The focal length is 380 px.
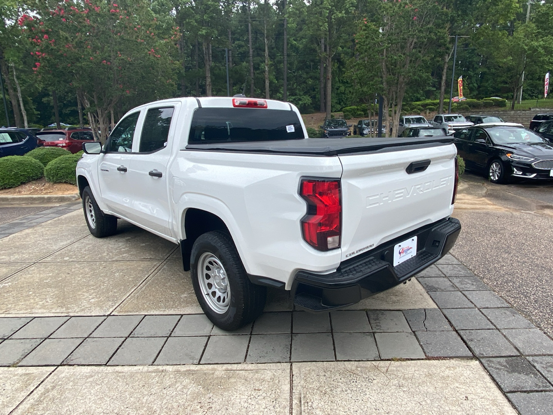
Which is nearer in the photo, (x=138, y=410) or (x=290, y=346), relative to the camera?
(x=138, y=410)

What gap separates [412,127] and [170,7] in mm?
32159

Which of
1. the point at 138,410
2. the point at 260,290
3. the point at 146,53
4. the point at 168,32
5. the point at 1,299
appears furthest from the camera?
the point at 168,32

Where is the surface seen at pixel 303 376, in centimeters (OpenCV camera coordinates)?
(19, 113, 256)

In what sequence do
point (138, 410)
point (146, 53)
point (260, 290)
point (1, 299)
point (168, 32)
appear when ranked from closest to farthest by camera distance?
point (138, 410) < point (260, 290) < point (1, 299) < point (146, 53) < point (168, 32)

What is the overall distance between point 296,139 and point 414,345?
2383 mm

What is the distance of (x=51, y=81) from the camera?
46.1ft

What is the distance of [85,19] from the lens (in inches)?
498

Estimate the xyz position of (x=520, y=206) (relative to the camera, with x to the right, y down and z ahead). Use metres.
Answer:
(4.80, -0.02, 7.22)

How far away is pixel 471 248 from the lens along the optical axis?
4926 millimetres

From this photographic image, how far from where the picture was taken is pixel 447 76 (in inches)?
1941

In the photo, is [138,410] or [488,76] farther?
[488,76]

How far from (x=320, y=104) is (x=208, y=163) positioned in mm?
48600

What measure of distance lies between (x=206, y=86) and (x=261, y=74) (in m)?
8.71

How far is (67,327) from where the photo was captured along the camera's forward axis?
132 inches

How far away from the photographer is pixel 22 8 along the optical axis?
17.8 m

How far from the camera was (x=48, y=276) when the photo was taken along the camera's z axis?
4.49 m

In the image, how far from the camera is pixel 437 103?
42060 millimetres

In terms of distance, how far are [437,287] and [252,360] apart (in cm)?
210

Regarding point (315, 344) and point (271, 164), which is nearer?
point (271, 164)

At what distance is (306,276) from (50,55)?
14049 mm

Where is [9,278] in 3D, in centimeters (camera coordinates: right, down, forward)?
(-297, 79, 450)

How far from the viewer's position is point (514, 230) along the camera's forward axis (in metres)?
5.62
